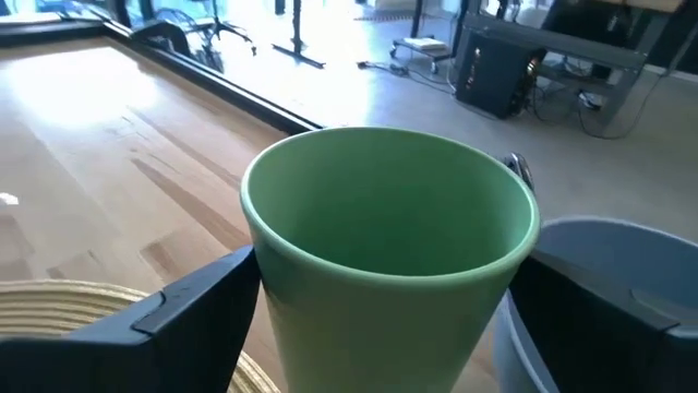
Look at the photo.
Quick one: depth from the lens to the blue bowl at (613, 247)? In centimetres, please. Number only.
20
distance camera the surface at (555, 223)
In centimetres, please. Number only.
19
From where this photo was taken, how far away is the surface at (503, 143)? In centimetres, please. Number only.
235
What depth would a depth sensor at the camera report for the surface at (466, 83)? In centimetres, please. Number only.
275
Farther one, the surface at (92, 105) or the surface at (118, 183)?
surface at (92, 105)
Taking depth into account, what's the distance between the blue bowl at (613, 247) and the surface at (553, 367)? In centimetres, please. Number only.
15
